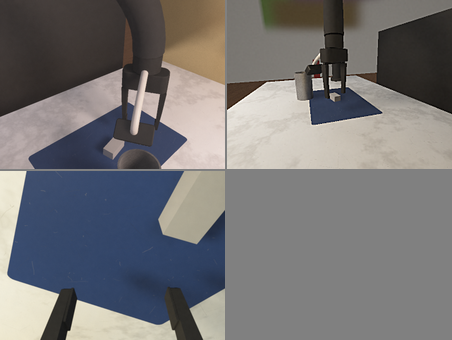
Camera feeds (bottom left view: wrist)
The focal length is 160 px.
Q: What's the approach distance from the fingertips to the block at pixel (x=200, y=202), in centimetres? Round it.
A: 2 centimetres
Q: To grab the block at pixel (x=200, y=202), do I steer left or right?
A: Right
